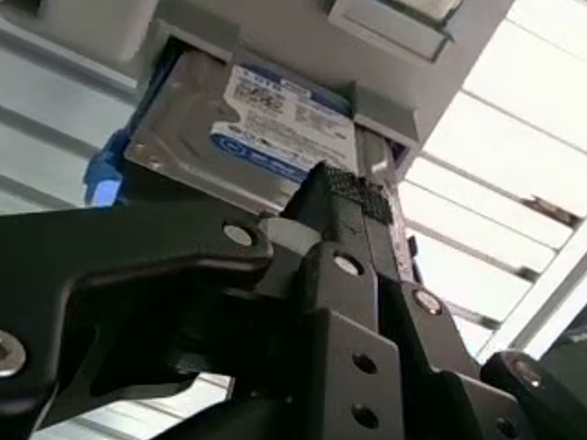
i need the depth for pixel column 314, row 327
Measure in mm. Its depth is about 97 mm.
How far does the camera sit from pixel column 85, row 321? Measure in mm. 92 mm, roughly.
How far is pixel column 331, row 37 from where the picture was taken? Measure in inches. Looks like 13.7 in.
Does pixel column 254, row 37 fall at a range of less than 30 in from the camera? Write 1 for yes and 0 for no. 1
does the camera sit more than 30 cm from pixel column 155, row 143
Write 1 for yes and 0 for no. 0
